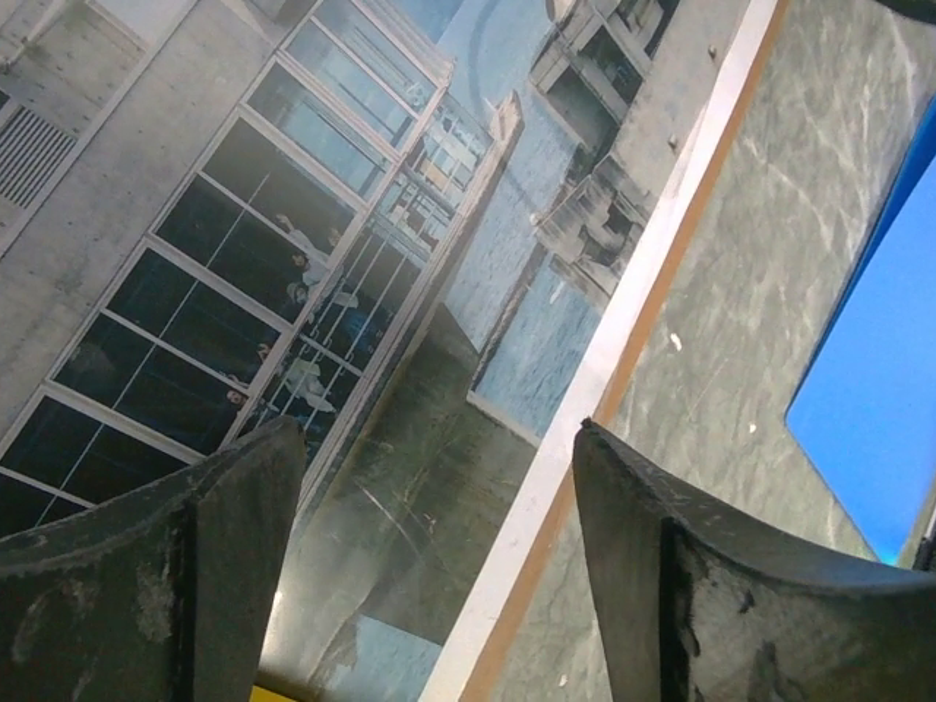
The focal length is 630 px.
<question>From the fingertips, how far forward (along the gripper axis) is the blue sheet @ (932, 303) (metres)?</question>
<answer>About 0.164 m along the axis.</answer>
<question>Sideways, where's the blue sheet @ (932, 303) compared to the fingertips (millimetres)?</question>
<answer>Just about 268 mm right.</answer>
